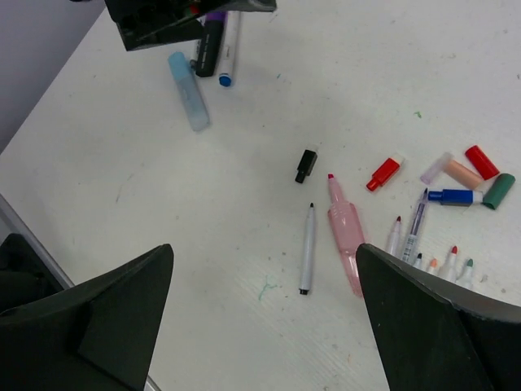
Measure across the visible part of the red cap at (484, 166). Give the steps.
Physical span ~ 3.1 cm
Opposite edges: (470, 147), (493, 177)
Apparent span = sqrt((493 - 470)**2 + (177 - 147)**2) = 38 px
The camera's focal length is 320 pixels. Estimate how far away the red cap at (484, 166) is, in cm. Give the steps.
Distance = focal length * physical span / apparent span = 320 * 3.1 / 38 = 26.1 cm
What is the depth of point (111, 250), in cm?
38.8
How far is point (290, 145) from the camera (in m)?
0.344
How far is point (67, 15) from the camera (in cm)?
51.7
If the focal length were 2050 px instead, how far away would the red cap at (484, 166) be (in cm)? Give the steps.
Distance = focal length * physical span / apparent span = 2050 * 3.1 / 38 = 167.2 cm
